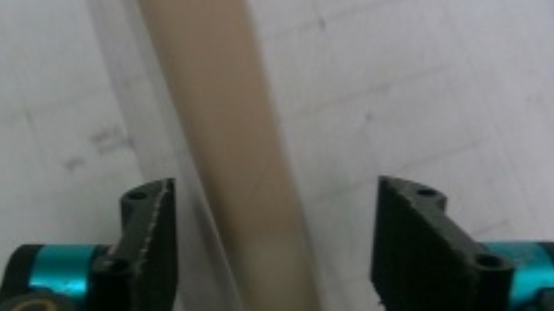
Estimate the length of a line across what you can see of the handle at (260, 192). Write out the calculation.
True size ≈ 1.9 cm
Opposite edges: (212, 208), (294, 182)
Size in the image = √((294 - 212)² + (208 - 182)²) = 86 px
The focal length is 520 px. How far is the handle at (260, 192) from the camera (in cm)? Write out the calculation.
Distance from the camera = focal length × true size / size in the image = 520 × 1.9 / 86 = 11.5 cm
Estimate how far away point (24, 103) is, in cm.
11.4
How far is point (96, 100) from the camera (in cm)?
11.5
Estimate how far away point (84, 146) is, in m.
0.11
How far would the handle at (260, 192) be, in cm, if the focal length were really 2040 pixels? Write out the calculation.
Distance from the camera = focal length × true size / size in the image = 2040 × 1.9 / 86 = 45.1 cm
